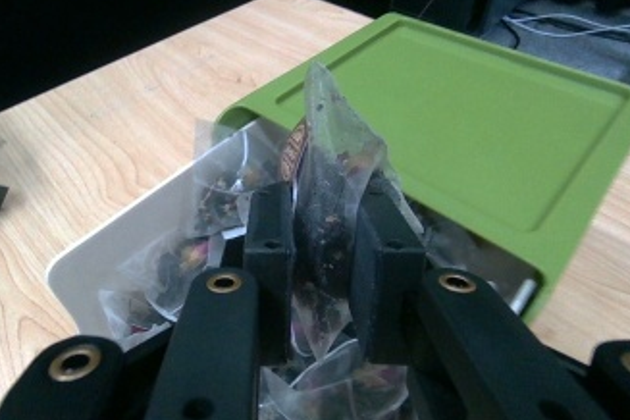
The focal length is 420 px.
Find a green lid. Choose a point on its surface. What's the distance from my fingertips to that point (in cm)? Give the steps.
Where the fingertips would meet: at (307, 232), depth ≈ 11.2 cm
Green lid: at (509, 130), depth ≈ 17.2 cm
Forward = object depth − fingertip depth = 17.2 − 11.2 = 6.0 cm
Right of the fingertips ≈ 8.8 cm
Down from the fingertips ≈ -3.8 cm
Total distance = √(forward² + right² + down²) = √(6.0² + 8.8² + (-3.8)²) = 11.3 cm
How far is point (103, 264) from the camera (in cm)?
17.2
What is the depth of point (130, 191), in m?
0.338
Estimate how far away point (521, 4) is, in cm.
172.3
